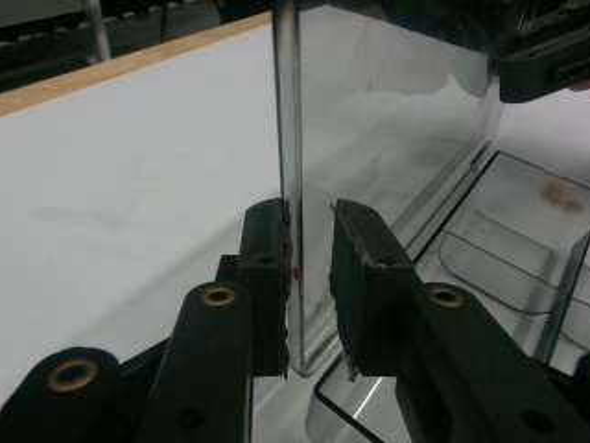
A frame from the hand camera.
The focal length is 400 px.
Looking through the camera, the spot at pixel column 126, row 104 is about 31.5 cm away.
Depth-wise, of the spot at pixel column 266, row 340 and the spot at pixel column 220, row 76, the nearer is the spot at pixel column 266, row 340.
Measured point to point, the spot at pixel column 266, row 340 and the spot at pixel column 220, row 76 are 33.4 cm apart.
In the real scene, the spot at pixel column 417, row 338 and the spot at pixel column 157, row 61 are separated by 42.1 cm, point to point.
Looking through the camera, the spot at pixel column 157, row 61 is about 40.8 cm away.
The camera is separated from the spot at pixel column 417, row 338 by 6.8 cm.
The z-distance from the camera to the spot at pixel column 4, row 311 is 17.6 cm.
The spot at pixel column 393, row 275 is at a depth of 7.5 cm.
